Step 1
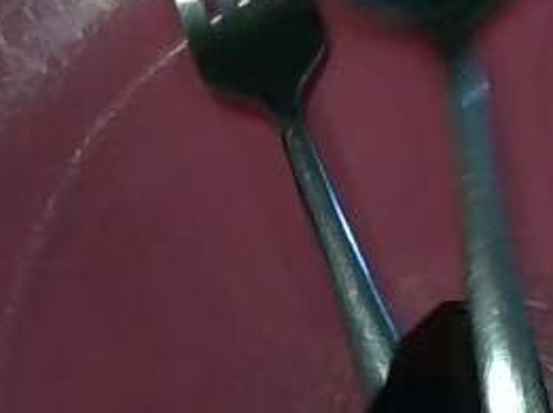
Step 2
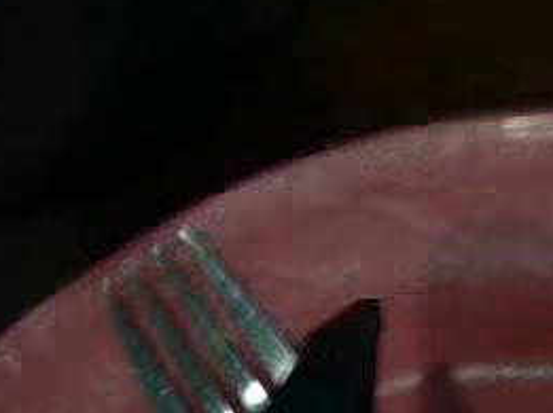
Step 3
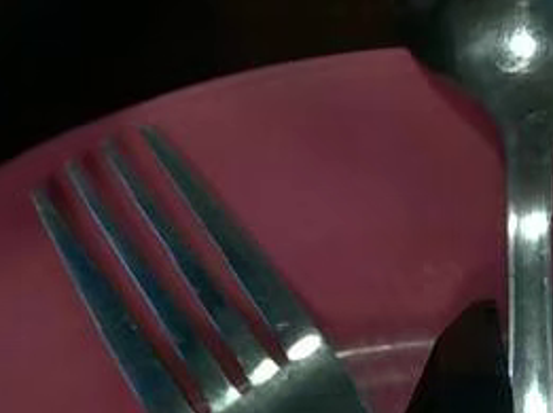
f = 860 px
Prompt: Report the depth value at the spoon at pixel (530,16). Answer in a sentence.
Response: Measured from the camera, the spoon at pixel (530,16) is 10.7 centimetres away.

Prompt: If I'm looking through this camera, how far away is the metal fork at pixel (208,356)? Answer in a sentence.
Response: Looking through the camera, the metal fork at pixel (208,356) is about 10.8 centimetres away.

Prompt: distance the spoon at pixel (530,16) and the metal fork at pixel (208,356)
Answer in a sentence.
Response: Measured point to point, the spoon at pixel (530,16) and the metal fork at pixel (208,356) are 5.9 centimetres apart.

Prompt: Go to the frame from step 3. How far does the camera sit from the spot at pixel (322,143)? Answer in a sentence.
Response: The camera sees the spot at pixel (322,143) at a depth of 11.6 centimetres.

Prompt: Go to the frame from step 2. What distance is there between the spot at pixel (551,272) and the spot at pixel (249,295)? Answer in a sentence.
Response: Measured in 3D, the distance from the spot at pixel (551,272) to the spot at pixel (249,295) is 4.3 centimetres.

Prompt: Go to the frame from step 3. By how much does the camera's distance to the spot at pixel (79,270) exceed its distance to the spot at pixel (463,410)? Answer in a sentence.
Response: Relative to the camera, the spot at pixel (79,270) is deeper than the spot at pixel (463,410) by 4.0 centimetres.

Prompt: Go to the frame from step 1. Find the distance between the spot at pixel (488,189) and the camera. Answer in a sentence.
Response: The image puts the spot at pixel (488,189) at a depth of 11.5 centimetres.

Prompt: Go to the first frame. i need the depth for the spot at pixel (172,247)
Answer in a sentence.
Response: As far as I can tell, the spot at pixel (172,247) is 13.0 centimetres from the camera.

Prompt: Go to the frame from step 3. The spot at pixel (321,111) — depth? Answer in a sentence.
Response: Looking through the camera, the spot at pixel (321,111) is about 11.6 centimetres away.

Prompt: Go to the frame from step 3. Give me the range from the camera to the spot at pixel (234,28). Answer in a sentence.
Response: In camera coordinates, the spot at pixel (234,28) has a depth of 14.8 centimetres.

